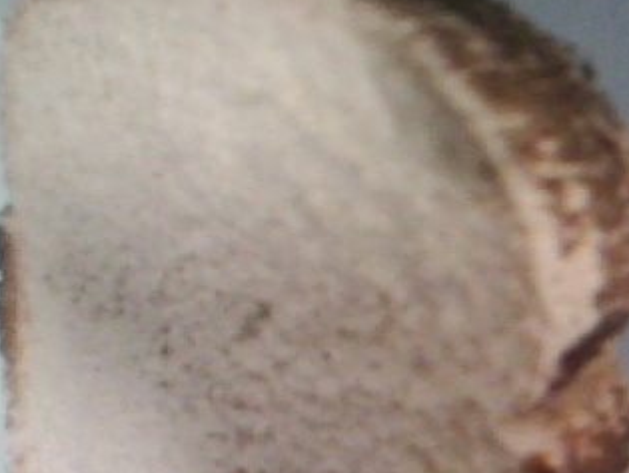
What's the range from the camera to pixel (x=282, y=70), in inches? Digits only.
3.6
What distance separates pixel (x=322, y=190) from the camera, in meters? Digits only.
0.090
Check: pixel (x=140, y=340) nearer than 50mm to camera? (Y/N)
N
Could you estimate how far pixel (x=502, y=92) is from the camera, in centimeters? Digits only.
7.9
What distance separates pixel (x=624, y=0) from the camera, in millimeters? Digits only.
118
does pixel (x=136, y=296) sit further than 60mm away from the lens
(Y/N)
Y
